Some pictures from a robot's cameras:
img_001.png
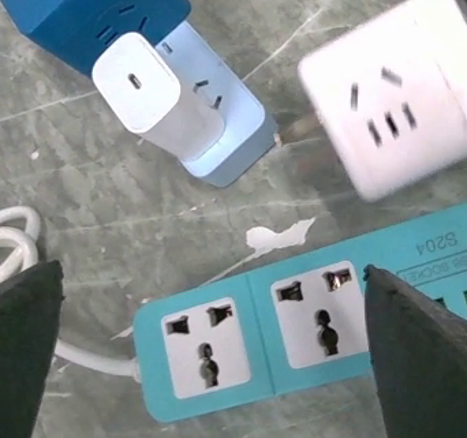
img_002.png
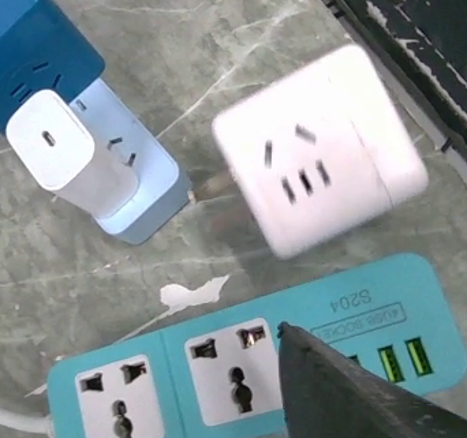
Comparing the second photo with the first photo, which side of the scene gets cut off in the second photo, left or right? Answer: Left
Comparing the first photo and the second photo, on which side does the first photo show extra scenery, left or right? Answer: Left
